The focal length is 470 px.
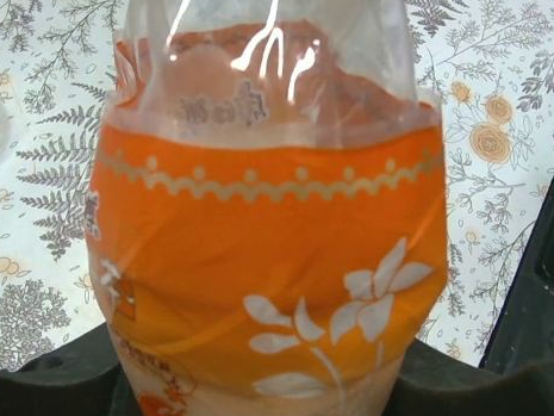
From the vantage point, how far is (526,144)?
434 millimetres

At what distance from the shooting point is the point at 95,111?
0.36 m

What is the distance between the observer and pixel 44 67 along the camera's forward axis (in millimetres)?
368

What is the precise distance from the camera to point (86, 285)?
1.031ft

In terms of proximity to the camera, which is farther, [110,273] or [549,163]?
[549,163]

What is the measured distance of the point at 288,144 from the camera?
64mm

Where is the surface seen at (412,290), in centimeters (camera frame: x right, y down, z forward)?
(2.0, 1.2, 7.0)

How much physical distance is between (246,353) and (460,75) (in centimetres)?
44.7

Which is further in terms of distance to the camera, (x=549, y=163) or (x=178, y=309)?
(x=549, y=163)

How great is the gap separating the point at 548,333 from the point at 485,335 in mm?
332

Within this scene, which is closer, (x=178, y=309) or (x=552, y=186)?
(x=178, y=309)

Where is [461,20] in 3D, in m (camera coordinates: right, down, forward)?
(0.184, -0.187, 0.477)

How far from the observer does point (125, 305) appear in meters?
0.07

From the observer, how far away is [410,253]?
68 millimetres

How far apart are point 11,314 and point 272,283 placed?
0.30m

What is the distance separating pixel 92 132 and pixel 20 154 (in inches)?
2.11

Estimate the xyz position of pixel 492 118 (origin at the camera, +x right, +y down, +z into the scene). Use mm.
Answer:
(198, -82, 437)

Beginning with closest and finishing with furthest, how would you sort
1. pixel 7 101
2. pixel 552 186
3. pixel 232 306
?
pixel 232 306 < pixel 7 101 < pixel 552 186

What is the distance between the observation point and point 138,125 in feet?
0.22

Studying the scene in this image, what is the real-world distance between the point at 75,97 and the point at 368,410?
13.99 inches

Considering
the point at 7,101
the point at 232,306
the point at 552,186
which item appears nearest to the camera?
the point at 232,306

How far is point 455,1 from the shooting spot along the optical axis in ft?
1.59
